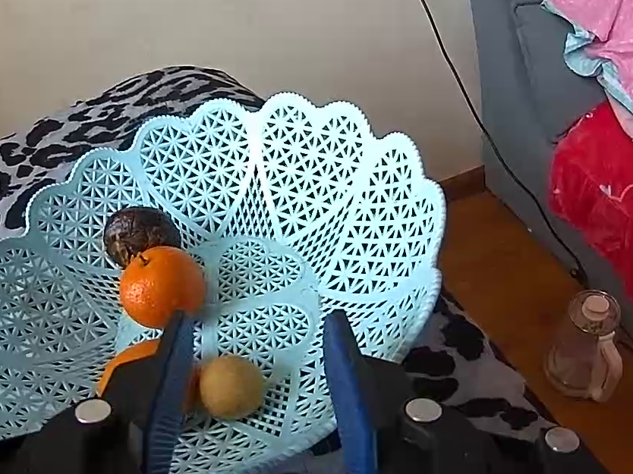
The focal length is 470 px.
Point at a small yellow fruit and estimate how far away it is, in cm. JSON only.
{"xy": [231, 382], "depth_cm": 16.3}
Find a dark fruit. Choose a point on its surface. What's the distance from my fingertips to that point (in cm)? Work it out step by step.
Where the fingertips would meet: at (256, 336), depth: about 12.9 cm
Dark fruit: at (134, 228), depth: about 22.7 cm
Forward = object depth - fingertip depth = 22.7 - 12.9 = 9.8 cm
Right of the fingertips: about -6.0 cm
Down from the fingertips: about -2.6 cm
Straight-line distance = sqrt(forward^2 + right^2 + down^2) = sqrt(9.8^2 + (-6.0)^2 + (-2.6)^2) = 11.8 cm
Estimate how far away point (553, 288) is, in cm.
93.5
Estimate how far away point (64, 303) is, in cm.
23.1
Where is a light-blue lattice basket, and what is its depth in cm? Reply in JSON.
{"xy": [303, 215], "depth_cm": 24.6}
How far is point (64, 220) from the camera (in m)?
0.254
